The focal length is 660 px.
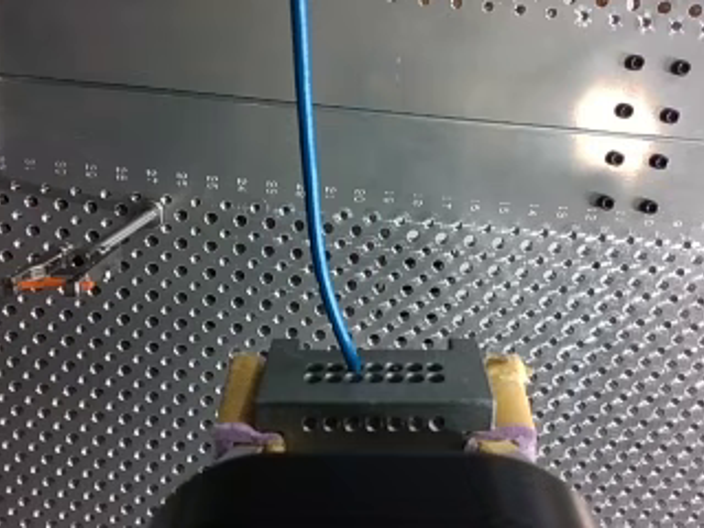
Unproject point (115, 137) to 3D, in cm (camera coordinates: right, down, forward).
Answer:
(-15.6, -8.3, 44.5)

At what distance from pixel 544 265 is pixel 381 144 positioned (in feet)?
0.471

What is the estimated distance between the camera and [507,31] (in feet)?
1.385

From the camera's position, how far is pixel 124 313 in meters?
0.479

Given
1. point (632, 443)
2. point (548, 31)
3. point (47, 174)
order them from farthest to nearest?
point (632, 443) → point (47, 174) → point (548, 31)

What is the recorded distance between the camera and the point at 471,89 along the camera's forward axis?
0.432 metres

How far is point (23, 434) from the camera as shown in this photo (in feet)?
1.679

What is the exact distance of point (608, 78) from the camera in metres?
0.429

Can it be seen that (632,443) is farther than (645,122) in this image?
Yes

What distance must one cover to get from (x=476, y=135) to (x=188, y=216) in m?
0.203

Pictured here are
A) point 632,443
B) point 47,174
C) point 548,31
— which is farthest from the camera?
point 632,443

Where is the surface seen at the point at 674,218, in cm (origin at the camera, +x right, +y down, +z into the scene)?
(22.3, -3.1, 45.5)

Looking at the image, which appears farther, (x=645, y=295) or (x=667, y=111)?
(x=645, y=295)

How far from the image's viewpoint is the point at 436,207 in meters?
0.455

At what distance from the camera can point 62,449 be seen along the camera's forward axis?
515mm

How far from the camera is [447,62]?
0.428 m

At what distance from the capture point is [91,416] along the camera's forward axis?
0.503m

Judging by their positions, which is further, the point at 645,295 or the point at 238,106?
the point at 645,295

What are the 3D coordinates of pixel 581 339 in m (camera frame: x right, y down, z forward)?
(0.169, 0.056, 0.482)

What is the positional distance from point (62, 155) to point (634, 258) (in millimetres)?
398

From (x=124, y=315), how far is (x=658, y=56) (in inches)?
15.89

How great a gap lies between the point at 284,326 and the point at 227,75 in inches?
6.94

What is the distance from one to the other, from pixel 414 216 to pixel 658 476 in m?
0.287
